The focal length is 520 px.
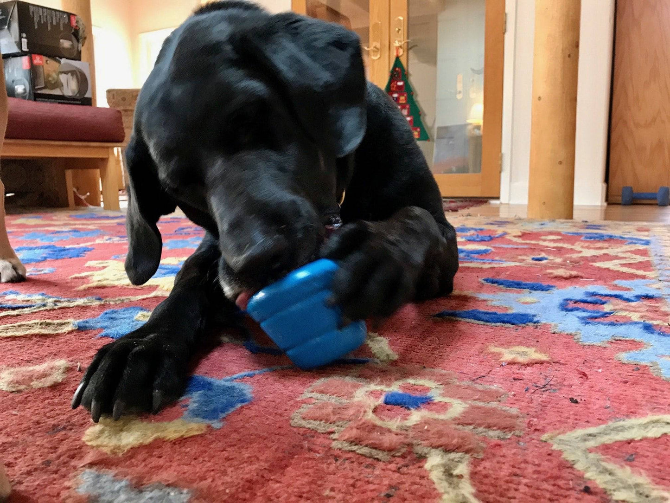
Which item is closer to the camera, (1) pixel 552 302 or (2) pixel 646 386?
(2) pixel 646 386

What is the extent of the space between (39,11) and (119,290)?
3830 mm

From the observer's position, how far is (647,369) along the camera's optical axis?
669 millimetres

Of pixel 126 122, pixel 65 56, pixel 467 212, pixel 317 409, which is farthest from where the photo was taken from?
pixel 126 122

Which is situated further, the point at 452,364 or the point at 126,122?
the point at 126,122

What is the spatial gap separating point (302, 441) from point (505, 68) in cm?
441

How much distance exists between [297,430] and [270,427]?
3 centimetres

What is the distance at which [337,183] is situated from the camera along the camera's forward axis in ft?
3.07

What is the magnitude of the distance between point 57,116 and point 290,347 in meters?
3.77

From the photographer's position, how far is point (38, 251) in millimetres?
1920

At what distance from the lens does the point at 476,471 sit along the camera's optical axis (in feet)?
1.50

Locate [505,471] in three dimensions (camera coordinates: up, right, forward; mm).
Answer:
(-193, 150, 454)

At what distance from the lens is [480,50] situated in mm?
4527

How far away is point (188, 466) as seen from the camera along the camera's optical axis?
0.48 meters

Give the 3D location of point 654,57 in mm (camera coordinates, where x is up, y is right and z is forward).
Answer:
(1462, 2409, 3912)

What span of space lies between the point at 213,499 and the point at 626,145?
4492mm

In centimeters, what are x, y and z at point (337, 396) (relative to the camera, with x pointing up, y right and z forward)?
(-17, 0, 62)

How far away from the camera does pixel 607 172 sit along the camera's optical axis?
4.20m

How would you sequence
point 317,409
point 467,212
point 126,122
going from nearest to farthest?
point 317,409, point 467,212, point 126,122

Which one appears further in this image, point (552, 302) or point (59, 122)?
point (59, 122)

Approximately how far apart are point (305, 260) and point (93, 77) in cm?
487

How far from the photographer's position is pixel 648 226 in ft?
7.63

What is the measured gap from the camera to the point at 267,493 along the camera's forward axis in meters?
0.44
